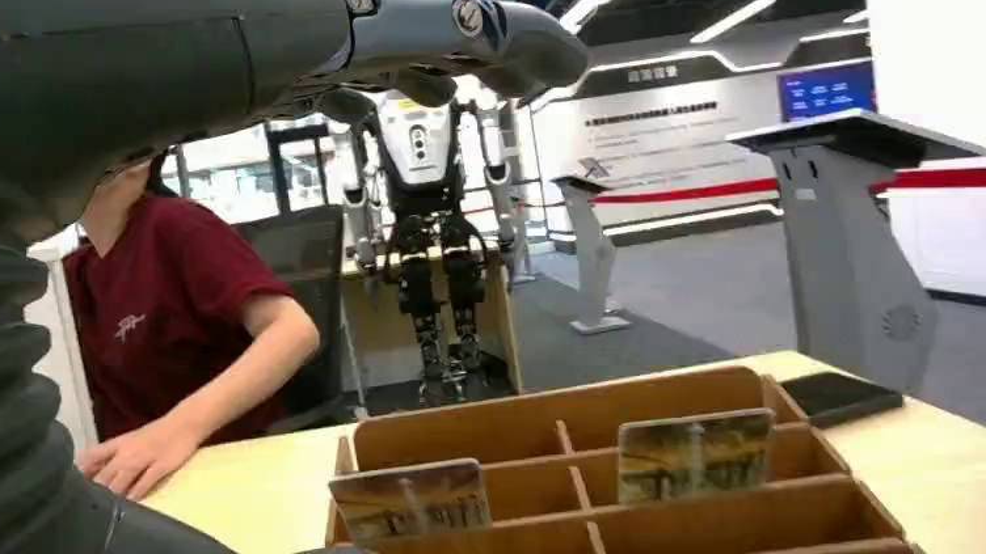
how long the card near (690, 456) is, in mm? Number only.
53

